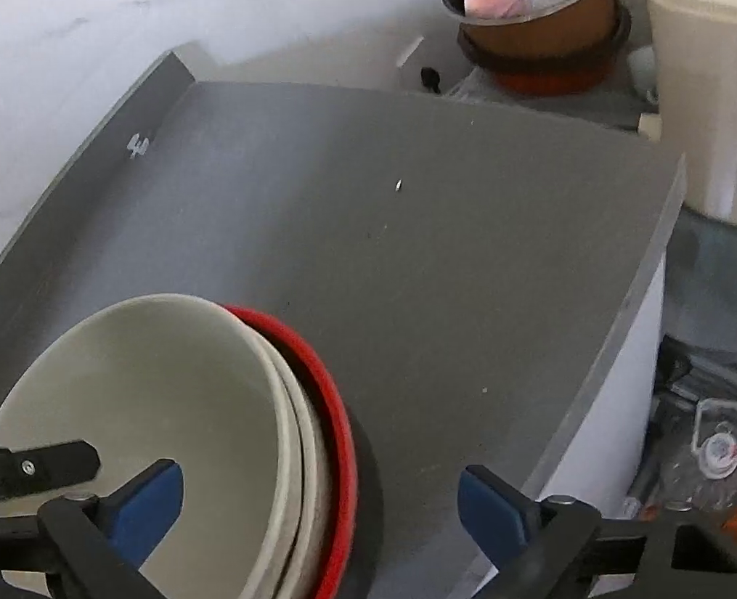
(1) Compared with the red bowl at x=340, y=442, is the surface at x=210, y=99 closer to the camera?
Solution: No.
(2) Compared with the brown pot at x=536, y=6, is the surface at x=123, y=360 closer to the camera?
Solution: Yes.
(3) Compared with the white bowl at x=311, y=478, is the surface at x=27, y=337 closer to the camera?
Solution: No.
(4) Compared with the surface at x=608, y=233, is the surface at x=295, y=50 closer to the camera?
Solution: No.
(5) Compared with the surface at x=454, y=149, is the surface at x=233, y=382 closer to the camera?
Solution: Yes.
